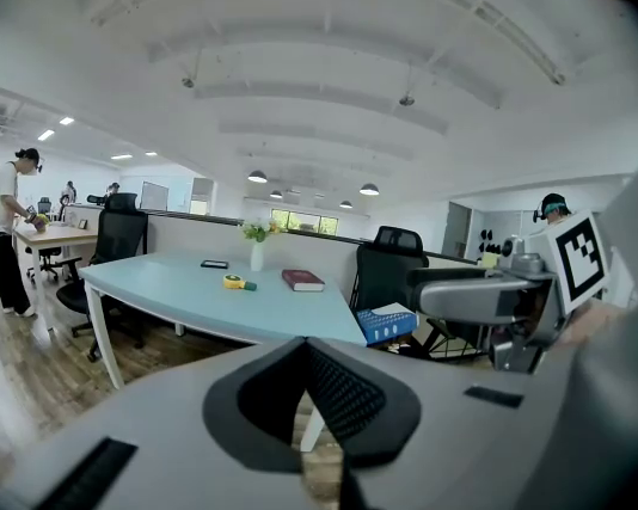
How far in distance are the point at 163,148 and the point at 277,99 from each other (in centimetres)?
250.7

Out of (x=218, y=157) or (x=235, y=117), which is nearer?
(x=235, y=117)

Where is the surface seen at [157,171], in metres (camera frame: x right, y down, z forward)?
(-4.462, -2.334, 3.565)

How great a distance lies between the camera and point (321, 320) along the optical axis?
0.586 meters

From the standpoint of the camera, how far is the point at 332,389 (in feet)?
0.260

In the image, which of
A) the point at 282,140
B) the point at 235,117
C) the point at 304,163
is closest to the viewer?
the point at 235,117

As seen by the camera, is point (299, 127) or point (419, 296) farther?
point (299, 127)

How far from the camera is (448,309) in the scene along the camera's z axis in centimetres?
12.2

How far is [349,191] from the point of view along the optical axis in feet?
19.755

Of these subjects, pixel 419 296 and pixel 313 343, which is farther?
pixel 419 296

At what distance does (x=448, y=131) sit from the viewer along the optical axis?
2.864 meters

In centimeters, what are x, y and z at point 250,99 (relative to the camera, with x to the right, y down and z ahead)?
(-136.5, -325.5, 284.7)

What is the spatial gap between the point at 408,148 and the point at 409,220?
1.838 m

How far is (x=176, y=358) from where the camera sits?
3.170ft

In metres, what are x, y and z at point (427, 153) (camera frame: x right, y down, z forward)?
(2.567, -2.331, 3.565)

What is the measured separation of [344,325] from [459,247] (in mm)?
4722

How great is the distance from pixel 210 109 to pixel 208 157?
126.5 cm

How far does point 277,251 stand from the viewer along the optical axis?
124.3cm

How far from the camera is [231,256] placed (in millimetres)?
1228

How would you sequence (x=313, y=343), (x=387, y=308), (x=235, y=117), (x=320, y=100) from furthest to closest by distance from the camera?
(x=235, y=117) > (x=320, y=100) > (x=387, y=308) > (x=313, y=343)

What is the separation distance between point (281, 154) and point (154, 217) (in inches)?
182.72

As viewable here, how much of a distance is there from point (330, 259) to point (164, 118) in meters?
3.986

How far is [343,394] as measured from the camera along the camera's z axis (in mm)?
72
